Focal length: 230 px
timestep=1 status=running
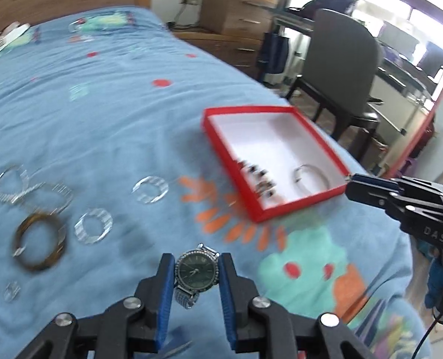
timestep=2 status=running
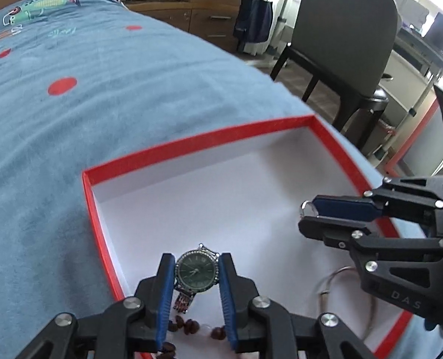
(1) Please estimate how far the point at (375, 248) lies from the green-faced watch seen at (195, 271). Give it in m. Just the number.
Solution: 0.103
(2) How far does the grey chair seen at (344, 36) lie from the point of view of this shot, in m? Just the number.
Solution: 0.601
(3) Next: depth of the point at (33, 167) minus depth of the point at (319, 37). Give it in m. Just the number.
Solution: -0.532
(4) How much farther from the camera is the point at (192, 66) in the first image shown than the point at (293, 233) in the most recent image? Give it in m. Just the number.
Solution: 0.466
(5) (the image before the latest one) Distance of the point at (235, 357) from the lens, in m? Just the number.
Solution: 0.175
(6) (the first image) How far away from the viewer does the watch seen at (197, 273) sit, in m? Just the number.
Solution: 0.107
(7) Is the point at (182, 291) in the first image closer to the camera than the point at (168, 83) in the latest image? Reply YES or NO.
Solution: YES
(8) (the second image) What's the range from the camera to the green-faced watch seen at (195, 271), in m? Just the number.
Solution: 0.110
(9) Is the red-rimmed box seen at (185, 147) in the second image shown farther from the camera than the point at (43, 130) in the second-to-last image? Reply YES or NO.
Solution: NO
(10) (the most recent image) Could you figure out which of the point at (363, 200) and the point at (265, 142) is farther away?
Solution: point at (265, 142)
